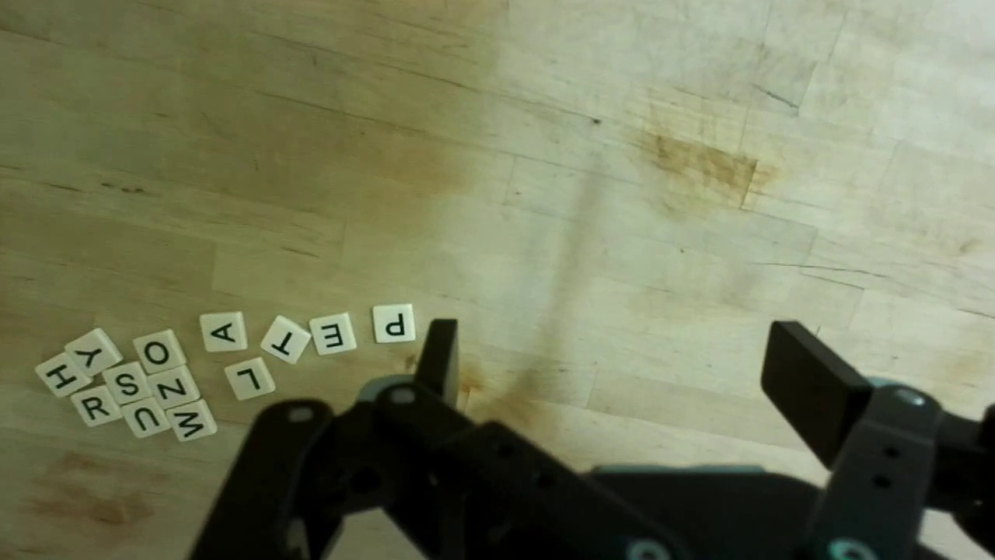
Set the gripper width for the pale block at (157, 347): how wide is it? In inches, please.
0.8 in

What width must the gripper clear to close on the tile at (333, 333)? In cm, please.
1.9 cm

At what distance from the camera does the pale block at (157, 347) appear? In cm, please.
26.8 cm

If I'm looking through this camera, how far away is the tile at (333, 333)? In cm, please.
27.2 cm

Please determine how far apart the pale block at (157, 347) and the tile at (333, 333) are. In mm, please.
81 mm

